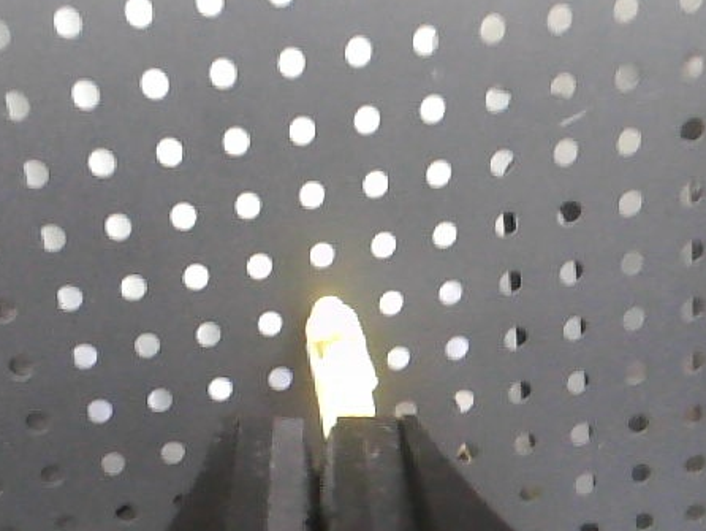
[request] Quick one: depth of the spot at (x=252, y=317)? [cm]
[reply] It's roughly 19.9 cm from the lens.
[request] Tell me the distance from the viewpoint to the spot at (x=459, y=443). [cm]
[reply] It's 21.8 cm away.
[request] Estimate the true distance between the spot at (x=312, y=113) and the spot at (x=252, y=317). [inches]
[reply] They're about 2.1 in apart.
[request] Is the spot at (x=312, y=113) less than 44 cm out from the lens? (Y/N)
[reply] Y
